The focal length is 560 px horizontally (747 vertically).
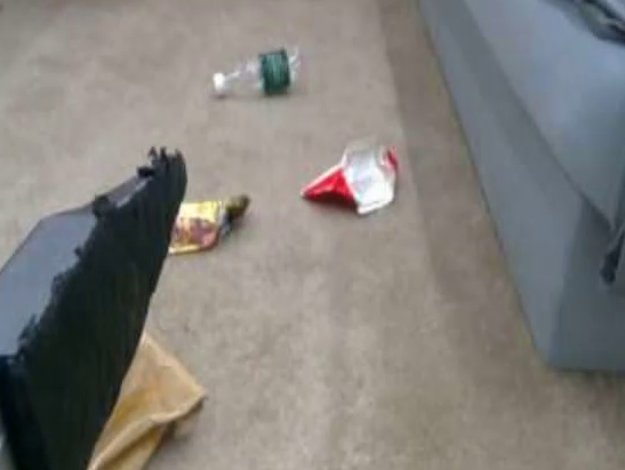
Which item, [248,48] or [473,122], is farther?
[248,48]

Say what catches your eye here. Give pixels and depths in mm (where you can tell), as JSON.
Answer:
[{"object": "small clear bottle", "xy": [256, 73]}, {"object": "red-and-white packet", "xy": [354, 178], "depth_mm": 845}, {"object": "gold wrapper", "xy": [203, 223], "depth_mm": 792}]

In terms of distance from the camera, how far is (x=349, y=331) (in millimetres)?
671

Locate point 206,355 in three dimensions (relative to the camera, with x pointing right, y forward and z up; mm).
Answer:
(-115, 646, -99)

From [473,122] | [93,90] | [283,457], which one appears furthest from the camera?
[93,90]

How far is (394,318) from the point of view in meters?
0.69

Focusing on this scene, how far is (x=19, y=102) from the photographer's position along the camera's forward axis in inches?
42.28

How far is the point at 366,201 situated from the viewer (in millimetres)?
842

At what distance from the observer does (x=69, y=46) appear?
127.1 centimetres

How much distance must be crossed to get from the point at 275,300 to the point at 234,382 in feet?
0.38

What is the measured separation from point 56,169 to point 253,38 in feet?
1.91

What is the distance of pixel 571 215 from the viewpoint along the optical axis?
1.773 ft

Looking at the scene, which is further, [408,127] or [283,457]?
[408,127]

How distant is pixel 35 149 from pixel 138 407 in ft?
1.83

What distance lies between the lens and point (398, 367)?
631 millimetres

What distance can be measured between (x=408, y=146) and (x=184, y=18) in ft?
2.37

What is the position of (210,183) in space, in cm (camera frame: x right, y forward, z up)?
(-15.4, 89.1, 6.1)

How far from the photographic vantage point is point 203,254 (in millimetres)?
768
